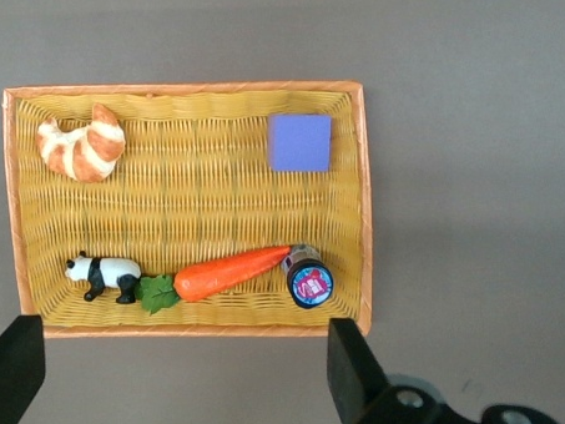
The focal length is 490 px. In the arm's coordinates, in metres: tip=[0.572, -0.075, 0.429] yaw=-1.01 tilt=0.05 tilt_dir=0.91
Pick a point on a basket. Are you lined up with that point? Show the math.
Basket: pixel (191, 195)
Spot straight below the gripper: (214, 200)
Error right in the picture: about -0.028 m
Error up in the picture: about 0.007 m
Picture right, in the arm's axes = (cos(yaw), sin(yaw)) = (cos(-1.01), sin(-1.01)) = (0.532, -0.847)
Picture up, in the arm's axes = (-sin(yaw), cos(yaw)) = (0.847, 0.532)
Move = error right * picture right + error up * picture up = -0.028 * (0.532, -0.847) + 0.007 * (0.847, 0.532) = (-0.009, 0.027) m
Goal = tip + move = (0.572, -0.075) + (-0.009, 0.027) = (0.563, -0.048) m
Length of the move = sqrt((-0.009)^2 + 0.027^2) = 0.028 m
Lined up (within 0.02 m)? 0.028 >= 0.02, so no
